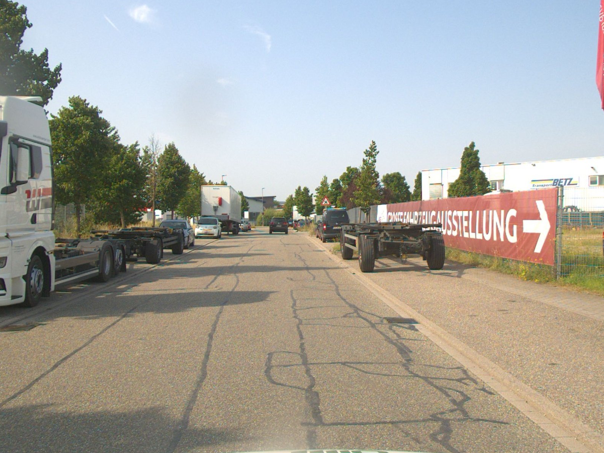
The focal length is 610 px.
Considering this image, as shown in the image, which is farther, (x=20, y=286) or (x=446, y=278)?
(x=446, y=278)

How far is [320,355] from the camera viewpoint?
23.3 feet

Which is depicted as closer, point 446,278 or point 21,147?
point 21,147

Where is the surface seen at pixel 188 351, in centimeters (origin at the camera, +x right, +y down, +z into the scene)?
(-136, 143, 736)

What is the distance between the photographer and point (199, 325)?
30.0ft

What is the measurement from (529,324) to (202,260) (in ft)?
54.2

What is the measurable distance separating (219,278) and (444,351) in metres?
9.84

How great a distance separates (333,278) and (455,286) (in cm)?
389

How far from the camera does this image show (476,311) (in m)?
10.0

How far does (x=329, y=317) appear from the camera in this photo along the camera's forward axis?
9912mm

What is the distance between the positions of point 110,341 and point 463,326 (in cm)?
492

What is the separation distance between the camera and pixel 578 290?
11.8 metres

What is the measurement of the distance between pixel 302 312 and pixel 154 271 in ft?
32.9

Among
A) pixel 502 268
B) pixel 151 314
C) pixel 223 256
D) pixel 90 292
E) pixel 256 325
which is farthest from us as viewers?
pixel 223 256

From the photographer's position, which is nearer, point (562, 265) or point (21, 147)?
point (21, 147)

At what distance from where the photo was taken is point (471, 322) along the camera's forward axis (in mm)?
9087

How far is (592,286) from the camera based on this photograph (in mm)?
12070

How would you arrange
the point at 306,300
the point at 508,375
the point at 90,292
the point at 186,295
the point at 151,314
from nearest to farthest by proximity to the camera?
the point at 508,375
the point at 151,314
the point at 306,300
the point at 186,295
the point at 90,292

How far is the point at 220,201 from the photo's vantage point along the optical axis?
5317 cm

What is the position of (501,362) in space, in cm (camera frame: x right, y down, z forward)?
(218, 141, 667)

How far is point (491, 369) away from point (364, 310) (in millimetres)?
4352

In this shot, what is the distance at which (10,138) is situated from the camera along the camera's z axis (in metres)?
10.4

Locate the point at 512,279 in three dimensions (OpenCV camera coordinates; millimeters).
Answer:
(4919, 1183, 14258)
